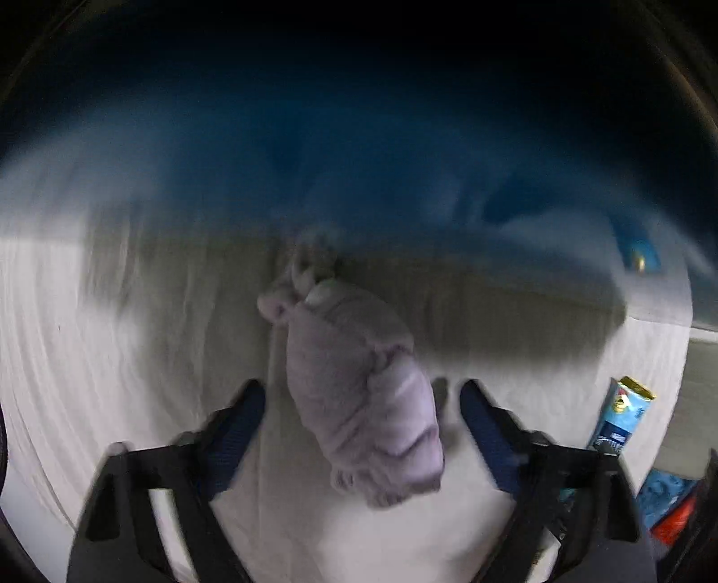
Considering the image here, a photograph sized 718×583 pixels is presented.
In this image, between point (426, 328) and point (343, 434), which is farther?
point (426, 328)

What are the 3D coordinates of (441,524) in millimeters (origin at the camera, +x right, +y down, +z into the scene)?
(49, 136, 121)

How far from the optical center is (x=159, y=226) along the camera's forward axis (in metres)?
0.107

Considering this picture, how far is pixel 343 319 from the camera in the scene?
97 millimetres

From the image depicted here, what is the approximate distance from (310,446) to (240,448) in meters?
0.041

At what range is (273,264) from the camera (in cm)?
11.1

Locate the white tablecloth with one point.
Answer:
(112, 350)

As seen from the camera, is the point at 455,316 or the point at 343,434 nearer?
the point at 343,434

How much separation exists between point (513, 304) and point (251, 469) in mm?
154

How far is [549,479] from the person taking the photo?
0.049 metres

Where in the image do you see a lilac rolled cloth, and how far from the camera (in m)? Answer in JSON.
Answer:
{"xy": [359, 386], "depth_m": 0.093}

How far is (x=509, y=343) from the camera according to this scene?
117mm

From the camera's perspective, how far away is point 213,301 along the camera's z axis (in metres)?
0.111

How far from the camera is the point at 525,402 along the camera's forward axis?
0.391 feet

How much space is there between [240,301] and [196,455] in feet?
0.223

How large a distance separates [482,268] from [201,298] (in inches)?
5.03

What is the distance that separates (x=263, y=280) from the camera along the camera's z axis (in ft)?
0.365

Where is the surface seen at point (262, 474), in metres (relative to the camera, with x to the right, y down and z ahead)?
(-0.051, 0.090, 0.116)
